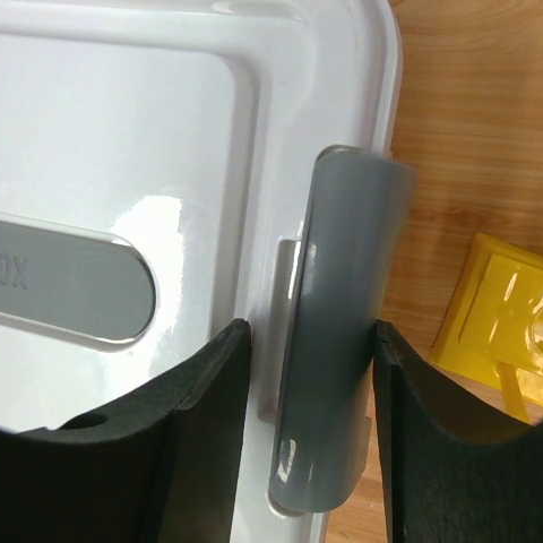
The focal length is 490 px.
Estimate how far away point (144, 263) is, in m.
0.149
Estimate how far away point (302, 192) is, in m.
0.133
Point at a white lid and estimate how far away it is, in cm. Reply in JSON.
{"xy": [131, 121], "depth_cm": 14.4}
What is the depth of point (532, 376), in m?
0.259
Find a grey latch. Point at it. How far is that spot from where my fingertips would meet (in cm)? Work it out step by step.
Where the fingertips would meet: pixel (313, 333), depth ≈ 14.9 cm
Grey latch: pixel (362, 186), depth ≈ 12.6 cm
Forward = object depth - fingertip depth = 12.6 - 14.9 = -2.3 cm
Right of the fingertips ≈ 1.4 cm
Down from the fingertips ≈ -4.1 cm
Straight-line distance = sqrt(forward^2 + right^2 + down^2) = sqrt((-2.3)^2 + 1.4^2 + (-4.1)^2) = 4.9 cm
